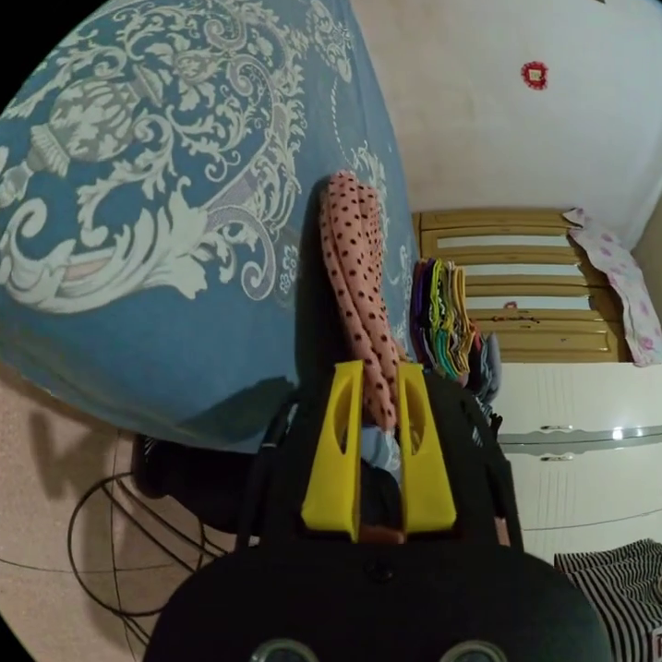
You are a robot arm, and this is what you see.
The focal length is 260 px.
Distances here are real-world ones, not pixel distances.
Give an estimate of the distance between point <572, 294> and point <262, 209>. -> 2.61 m
In terms of depth, which comes first from the camera: point <413, 300> or point <262, 209>? -> Point <262, 209>
Find the depth of point <528, 220>. -> 2.20 m
Which of point <572, 294> and point <489, 167> is at the front, depth-wise? -> Point <572, 294>
What's the distance between point <522, 473> and point <528, 220>? -> 2.58 m
